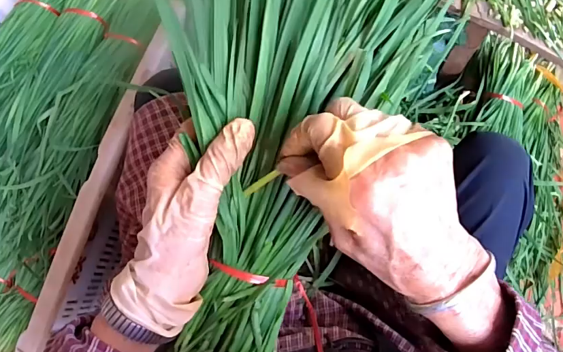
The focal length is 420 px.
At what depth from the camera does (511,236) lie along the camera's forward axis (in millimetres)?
400

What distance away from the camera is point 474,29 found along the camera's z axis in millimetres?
603

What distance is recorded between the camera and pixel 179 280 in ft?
0.820

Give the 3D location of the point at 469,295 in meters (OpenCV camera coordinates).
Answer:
(0.113, 0.067, 0.222)

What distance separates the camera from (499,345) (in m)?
0.230

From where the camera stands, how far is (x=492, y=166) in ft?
1.318

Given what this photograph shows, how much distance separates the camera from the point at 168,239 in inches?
9.80

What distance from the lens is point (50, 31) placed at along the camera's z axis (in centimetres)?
55.4

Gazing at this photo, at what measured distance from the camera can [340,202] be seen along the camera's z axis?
0.204 meters

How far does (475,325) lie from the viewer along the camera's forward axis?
0.223 meters
